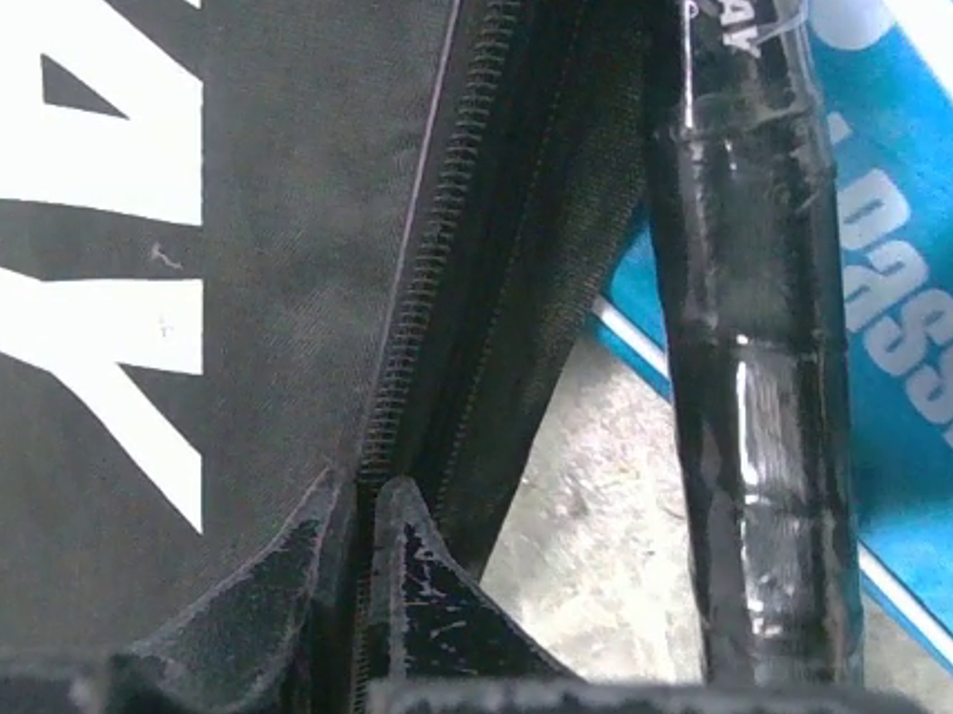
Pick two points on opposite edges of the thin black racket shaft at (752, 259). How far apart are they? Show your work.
Physical span ~ 2.3 cm
Edge pixels: (658, 266), (838, 253)
Apparent span = sqrt((838 - 658)**2 + (266 - 253)**2) = 180 px
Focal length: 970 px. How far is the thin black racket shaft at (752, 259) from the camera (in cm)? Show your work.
Depth = focal length * physical span / apparent span = 970 * 2.3 / 180 = 12.4 cm
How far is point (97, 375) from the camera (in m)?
0.193
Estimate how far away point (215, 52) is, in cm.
16.0
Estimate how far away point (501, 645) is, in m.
0.081
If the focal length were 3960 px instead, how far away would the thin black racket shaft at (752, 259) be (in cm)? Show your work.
Depth = focal length * physical span / apparent span = 3960 * 2.3 / 180 = 50.6 cm
